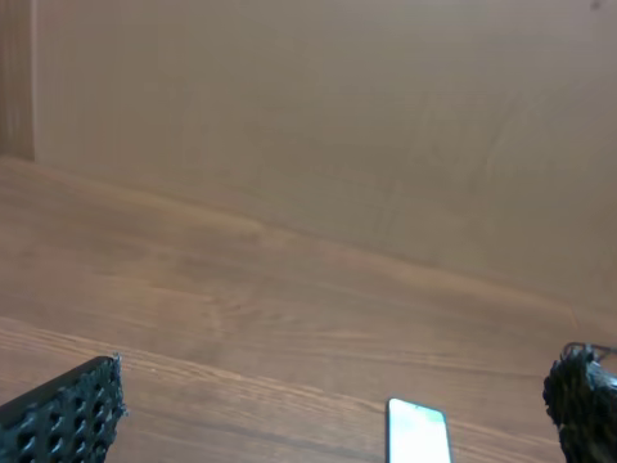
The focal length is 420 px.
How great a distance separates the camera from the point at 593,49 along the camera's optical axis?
0.66 meters

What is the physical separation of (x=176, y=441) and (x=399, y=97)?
0.61 metres

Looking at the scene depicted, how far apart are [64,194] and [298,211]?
1.369 feet

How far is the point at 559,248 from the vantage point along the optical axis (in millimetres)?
831

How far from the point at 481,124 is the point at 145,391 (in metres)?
0.66

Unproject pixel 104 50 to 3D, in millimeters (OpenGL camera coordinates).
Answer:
(-344, 306, -715)

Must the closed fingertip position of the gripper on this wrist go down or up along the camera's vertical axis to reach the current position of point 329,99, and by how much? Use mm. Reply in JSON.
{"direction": "up", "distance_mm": 263}

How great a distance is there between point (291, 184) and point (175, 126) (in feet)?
0.77

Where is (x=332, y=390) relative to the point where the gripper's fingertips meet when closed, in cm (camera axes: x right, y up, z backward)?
(2.8, -16.7, -43.1)

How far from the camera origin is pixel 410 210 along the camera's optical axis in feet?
2.67

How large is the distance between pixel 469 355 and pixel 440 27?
52.6 centimetres

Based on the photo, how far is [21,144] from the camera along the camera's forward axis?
31.64 inches

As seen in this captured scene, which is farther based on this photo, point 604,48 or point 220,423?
point 604,48

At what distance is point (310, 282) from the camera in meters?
0.71

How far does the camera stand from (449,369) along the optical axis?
610mm

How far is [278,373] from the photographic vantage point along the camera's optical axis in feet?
1.74

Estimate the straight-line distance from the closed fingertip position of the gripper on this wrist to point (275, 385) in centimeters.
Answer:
44.7

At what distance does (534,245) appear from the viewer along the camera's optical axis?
830 mm

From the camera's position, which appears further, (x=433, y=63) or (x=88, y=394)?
(x=433, y=63)

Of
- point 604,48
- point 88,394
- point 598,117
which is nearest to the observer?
point 88,394

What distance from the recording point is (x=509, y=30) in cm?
65.5

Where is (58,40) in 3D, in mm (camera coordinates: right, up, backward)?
(-420, 321, -712)

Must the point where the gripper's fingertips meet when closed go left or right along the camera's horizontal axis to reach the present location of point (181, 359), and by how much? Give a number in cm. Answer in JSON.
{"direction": "left", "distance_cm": 15.6}

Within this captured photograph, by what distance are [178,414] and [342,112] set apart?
0.53 metres

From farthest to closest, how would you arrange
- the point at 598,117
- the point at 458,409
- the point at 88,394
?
1. the point at 598,117
2. the point at 458,409
3. the point at 88,394

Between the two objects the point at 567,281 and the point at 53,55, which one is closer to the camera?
the point at 53,55

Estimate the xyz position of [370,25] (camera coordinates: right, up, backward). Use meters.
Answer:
(0.101, 0.332, -0.667)
